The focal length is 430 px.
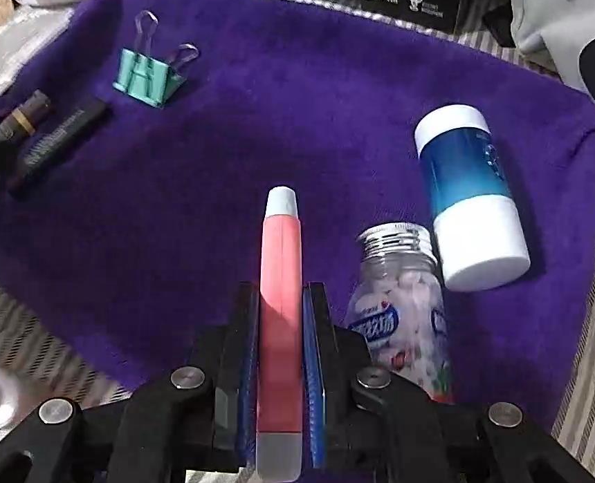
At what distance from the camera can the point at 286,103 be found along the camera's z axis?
0.729 ft

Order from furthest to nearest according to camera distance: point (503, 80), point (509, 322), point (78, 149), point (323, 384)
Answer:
point (78, 149) → point (503, 80) → point (509, 322) → point (323, 384)

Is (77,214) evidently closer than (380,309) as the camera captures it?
No

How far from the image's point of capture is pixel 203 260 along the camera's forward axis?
18.5 centimetres

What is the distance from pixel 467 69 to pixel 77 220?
21.6cm

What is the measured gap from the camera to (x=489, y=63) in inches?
7.34

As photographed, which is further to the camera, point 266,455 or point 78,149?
point 78,149

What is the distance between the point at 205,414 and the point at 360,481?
9.1 centimetres

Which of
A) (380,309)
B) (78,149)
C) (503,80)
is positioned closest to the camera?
(380,309)

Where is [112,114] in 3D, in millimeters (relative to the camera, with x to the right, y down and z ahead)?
(-112, -75, 231)

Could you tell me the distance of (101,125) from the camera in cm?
22.8

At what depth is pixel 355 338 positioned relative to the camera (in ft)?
0.325

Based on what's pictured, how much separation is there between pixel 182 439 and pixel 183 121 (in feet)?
0.626

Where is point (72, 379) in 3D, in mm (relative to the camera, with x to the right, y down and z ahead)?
(-101, 66, 168)

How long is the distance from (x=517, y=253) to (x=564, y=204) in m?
0.054

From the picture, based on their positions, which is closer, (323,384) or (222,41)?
(323,384)

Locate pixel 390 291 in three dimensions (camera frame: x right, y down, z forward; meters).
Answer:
(0.032, 0.017, 0.143)

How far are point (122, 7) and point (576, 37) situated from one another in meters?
0.295

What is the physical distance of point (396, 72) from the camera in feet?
0.693

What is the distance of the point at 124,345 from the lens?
0.169 meters

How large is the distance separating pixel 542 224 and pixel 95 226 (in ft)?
0.709

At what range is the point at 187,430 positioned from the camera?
69mm

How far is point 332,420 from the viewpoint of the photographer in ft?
0.231
